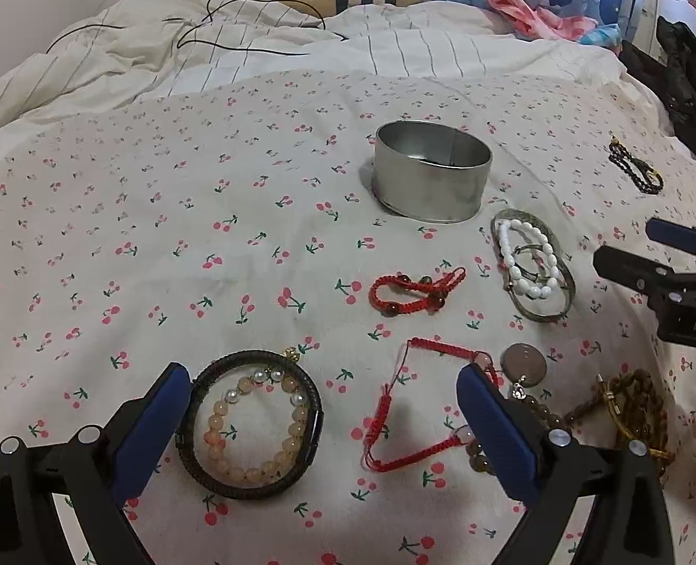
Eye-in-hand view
How far off is point (557, 260) from whoever took this picture?
A. 89 centimeters
B. 44 centimeters
C. 22 centimeters

C

Find the depth of point (83, 74).
A. 35 centimeters
B. 9 centimeters
C. 14 centimeters
D. 22 centimeters

A

How long would a straight line from point (397, 546) to point (557, 260) be?
A. 22 centimeters
B. 91 centimeters
C. 45 centimeters

A

